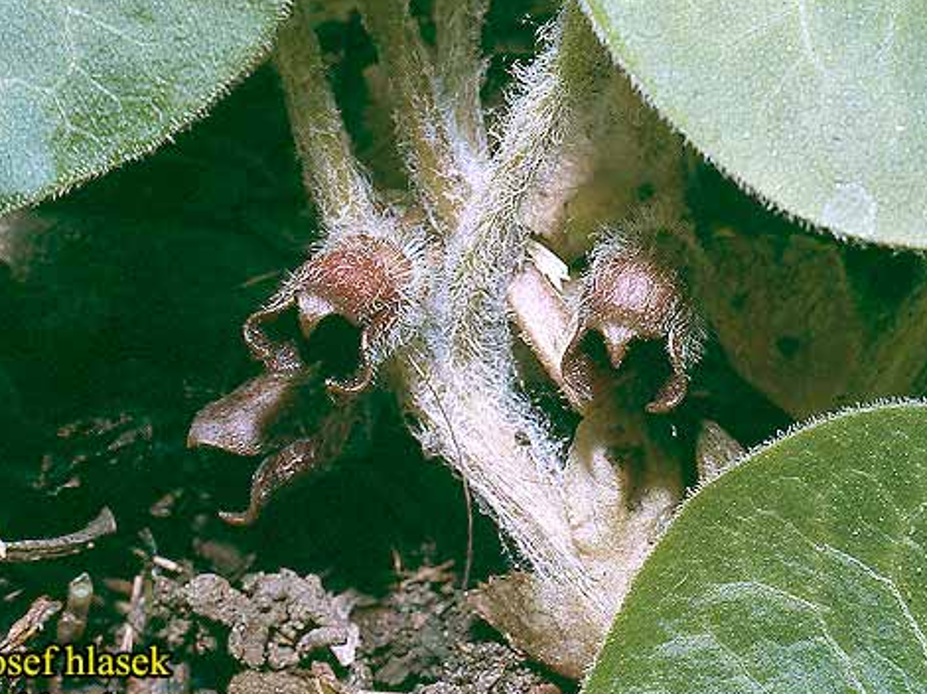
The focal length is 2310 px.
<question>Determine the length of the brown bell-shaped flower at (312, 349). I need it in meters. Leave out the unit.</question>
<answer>0.027</answer>
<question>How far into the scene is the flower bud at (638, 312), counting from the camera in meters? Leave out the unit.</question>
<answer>0.186</answer>
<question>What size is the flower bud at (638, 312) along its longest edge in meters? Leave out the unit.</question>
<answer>0.015</answer>
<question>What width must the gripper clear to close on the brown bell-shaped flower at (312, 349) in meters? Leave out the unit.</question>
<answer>0.011</answer>
